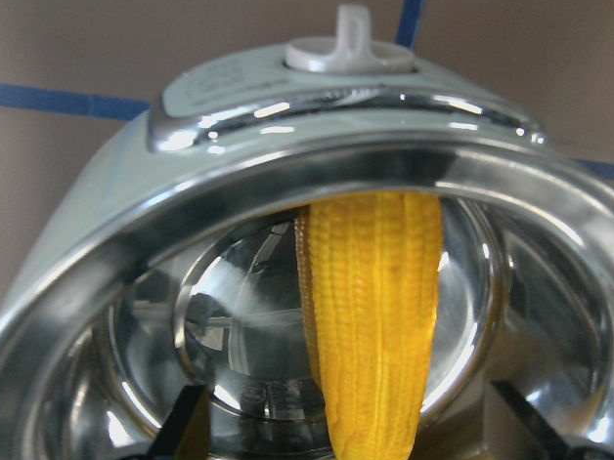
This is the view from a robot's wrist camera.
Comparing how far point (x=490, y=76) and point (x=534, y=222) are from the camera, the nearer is point (x=534, y=222).
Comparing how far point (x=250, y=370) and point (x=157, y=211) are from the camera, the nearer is point (x=157, y=211).
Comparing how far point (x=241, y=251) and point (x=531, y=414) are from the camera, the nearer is point (x=531, y=414).
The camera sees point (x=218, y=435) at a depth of 23.2 cm.
